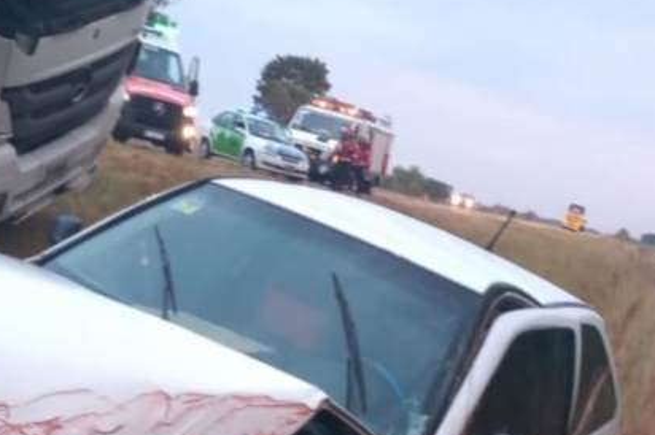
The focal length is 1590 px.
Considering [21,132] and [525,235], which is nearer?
[21,132]

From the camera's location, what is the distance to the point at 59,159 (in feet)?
37.0

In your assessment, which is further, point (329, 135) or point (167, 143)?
point (329, 135)

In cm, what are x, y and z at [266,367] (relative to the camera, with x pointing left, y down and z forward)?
(18, 45, 470)

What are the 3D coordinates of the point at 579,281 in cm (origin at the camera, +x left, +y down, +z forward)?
(-267, 68, 1693)

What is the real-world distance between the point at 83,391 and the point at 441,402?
142 centimetres

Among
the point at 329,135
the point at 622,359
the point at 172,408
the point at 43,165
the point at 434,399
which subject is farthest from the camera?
the point at 329,135

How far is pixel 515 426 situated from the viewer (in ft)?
19.1

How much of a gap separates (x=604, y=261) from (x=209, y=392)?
50.6ft

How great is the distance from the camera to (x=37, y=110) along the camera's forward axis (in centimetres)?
1049

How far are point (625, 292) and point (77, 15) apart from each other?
18.3 feet

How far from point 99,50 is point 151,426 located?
23.4ft

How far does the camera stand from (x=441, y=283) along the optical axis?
5.79 metres

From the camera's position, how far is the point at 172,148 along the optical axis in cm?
3079

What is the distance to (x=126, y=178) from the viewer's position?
17.1 metres

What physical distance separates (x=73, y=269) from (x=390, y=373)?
1.46m

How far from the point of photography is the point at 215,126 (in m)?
39.9

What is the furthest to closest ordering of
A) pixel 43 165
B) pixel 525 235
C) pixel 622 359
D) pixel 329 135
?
pixel 329 135, pixel 525 235, pixel 43 165, pixel 622 359

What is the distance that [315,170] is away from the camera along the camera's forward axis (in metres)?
39.9

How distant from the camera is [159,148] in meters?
31.1

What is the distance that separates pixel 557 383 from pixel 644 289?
23.7 feet

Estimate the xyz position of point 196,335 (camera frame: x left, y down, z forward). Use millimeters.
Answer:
(408, 369, 4930)
